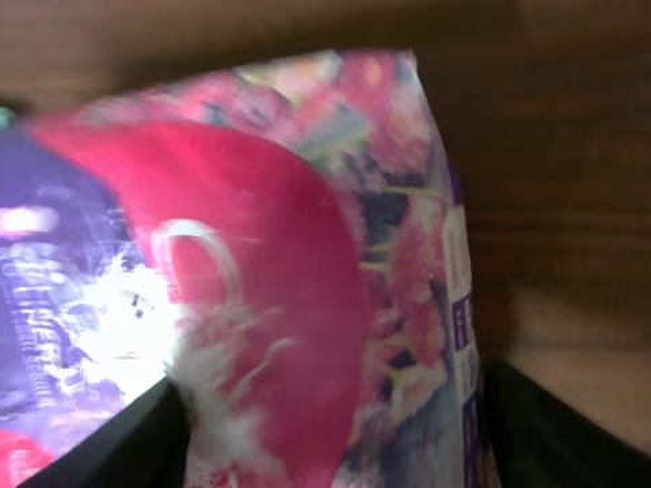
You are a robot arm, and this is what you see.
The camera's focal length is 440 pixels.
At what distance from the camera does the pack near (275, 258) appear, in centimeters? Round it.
about 7 centimeters
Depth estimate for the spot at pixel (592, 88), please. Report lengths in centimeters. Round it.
about 11 centimeters
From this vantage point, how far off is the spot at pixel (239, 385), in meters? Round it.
about 0.08 meters
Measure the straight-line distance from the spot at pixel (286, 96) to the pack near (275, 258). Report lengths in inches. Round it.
about 1 inch
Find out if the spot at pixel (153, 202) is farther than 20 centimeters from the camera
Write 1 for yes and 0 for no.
0
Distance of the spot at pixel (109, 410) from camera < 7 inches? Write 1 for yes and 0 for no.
1
